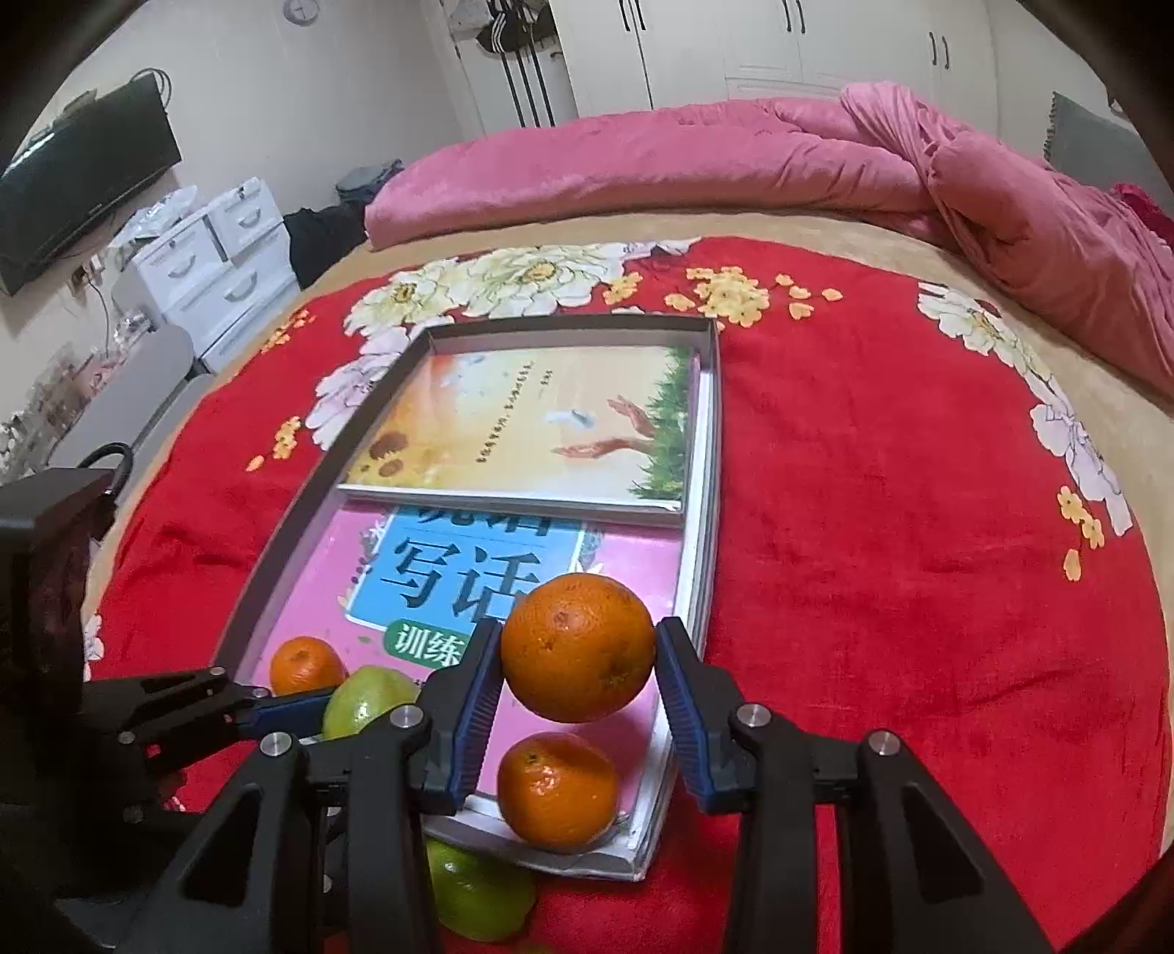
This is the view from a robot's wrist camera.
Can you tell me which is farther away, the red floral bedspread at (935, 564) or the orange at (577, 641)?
The red floral bedspread
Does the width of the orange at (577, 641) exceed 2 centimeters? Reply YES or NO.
YES
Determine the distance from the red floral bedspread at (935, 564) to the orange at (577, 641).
Roughly 17.7 centimeters
